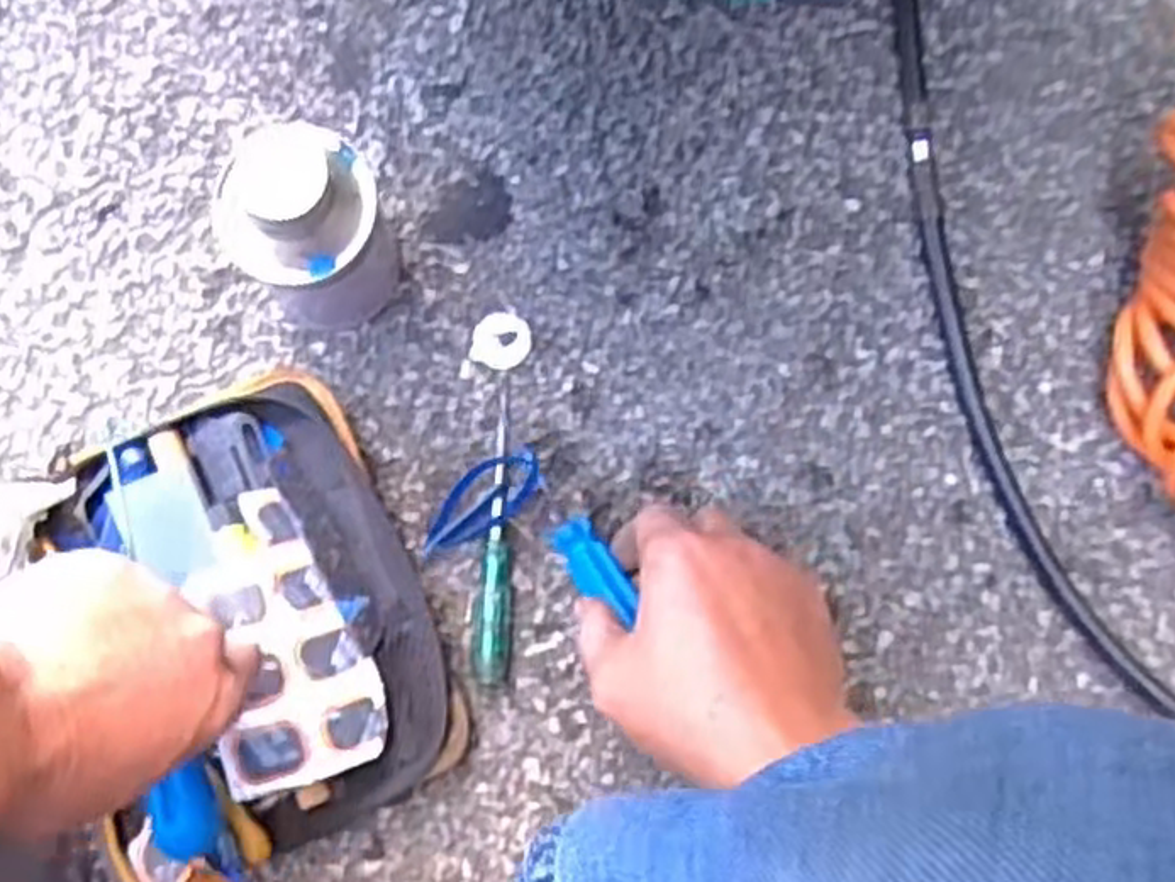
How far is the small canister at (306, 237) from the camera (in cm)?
48.9
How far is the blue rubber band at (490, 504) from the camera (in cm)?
52.7
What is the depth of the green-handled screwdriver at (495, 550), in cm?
52.5
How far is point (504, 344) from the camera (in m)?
0.539
